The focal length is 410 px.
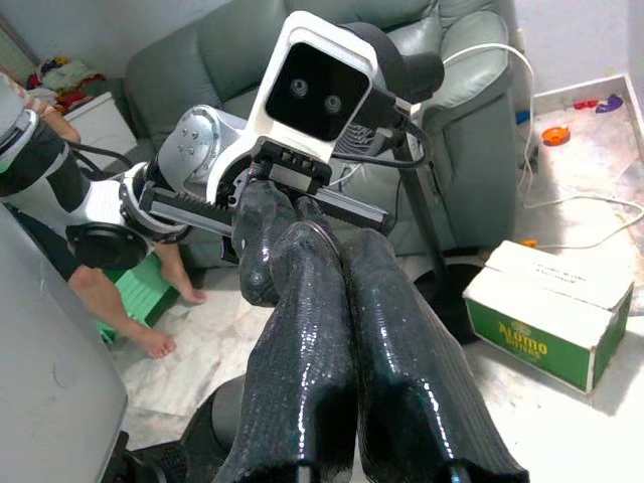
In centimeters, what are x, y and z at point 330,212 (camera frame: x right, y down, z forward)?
(0.4, -1.2, 21.8)

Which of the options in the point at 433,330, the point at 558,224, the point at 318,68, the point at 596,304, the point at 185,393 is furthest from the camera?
the point at 185,393

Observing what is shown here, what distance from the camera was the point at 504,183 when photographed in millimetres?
925

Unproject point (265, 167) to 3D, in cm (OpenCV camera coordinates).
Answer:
(-2.7, -3.1, 18.9)

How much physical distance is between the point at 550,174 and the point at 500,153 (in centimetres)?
38.0

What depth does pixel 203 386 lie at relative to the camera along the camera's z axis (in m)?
1.27

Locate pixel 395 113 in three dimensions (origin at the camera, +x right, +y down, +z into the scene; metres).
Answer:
(0.037, -0.062, 0.207)

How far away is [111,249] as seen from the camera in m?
0.34

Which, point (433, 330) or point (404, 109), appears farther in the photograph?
point (404, 109)

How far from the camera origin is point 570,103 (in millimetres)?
1303

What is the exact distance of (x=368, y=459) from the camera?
6.3cm

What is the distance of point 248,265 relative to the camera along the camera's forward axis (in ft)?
0.41

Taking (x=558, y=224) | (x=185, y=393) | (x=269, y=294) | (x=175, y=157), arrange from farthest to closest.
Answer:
(x=185, y=393)
(x=558, y=224)
(x=175, y=157)
(x=269, y=294)

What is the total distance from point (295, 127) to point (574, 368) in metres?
0.82

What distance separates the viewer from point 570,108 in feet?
4.31

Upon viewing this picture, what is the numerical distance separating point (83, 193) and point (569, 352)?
0.83 meters

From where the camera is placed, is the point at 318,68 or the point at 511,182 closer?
the point at 318,68

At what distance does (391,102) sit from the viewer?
203 millimetres

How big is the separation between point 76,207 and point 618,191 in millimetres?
1177

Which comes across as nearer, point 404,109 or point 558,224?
point 404,109

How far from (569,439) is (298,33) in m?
0.90

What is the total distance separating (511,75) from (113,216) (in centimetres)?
78.8

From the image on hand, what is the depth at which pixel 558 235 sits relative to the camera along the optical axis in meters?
1.02
